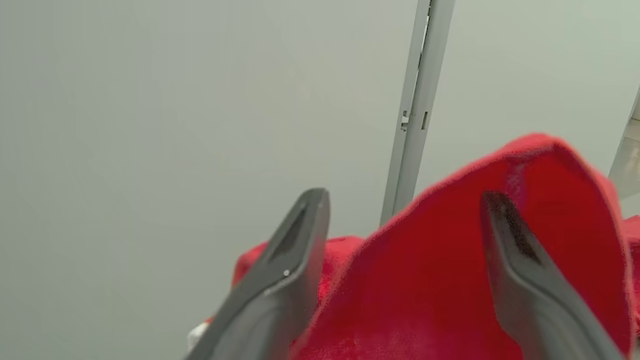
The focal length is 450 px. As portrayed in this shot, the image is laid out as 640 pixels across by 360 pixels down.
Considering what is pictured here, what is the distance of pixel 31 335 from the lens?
554mm

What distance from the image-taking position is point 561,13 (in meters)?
0.886

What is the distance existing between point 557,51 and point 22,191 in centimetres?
99.8

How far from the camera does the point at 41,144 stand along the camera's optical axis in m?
0.488

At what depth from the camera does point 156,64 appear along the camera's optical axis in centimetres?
51.6

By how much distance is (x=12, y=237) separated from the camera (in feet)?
1.659

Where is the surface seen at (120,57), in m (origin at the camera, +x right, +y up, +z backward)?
(-0.206, 0.129, -0.493)

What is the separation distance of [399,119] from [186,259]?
0.404 m

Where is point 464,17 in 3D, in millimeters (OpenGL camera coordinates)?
(254, 286, -742)

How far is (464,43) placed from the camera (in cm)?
77.0

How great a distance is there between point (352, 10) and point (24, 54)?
0.384 m

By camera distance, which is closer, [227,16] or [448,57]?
[227,16]

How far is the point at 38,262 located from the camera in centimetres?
53.0

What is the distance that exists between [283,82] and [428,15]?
0.292 meters

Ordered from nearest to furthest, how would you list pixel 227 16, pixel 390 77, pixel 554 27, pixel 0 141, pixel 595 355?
pixel 595 355 → pixel 0 141 → pixel 227 16 → pixel 390 77 → pixel 554 27

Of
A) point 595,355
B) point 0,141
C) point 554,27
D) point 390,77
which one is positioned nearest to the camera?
point 595,355

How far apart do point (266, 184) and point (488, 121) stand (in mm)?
509

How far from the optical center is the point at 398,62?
711mm

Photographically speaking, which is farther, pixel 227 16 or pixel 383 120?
pixel 383 120

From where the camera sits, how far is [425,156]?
82.5 centimetres

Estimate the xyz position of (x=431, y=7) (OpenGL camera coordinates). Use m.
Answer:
(0.187, 0.288, -0.712)

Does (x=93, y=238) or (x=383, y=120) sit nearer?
(x=93, y=238)

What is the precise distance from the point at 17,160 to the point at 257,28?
0.291 m
